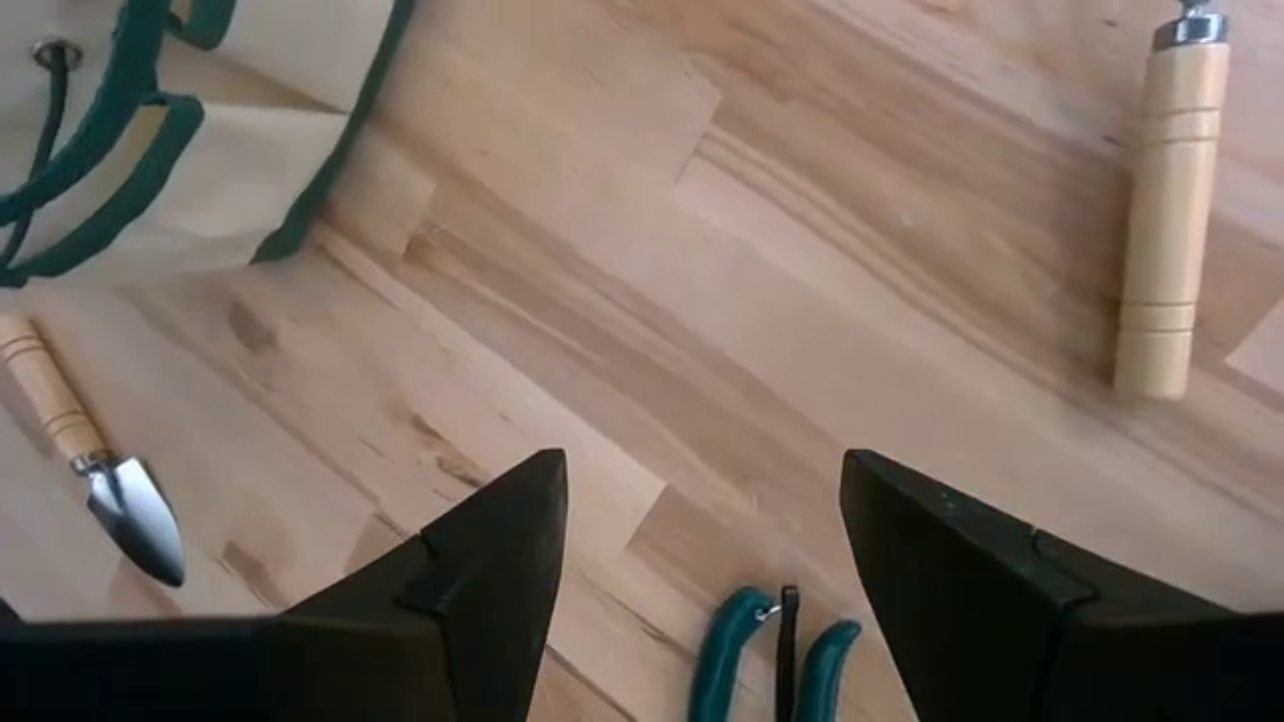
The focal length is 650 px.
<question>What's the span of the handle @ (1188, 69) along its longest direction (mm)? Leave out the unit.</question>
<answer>93</answer>
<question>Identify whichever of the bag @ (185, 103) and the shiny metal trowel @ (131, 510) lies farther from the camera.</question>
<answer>shiny metal trowel</answer>
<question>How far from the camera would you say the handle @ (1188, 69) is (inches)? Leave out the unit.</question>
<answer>6.5</answer>
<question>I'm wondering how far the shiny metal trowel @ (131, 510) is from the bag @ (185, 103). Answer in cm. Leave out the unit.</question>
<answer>25.9</answer>
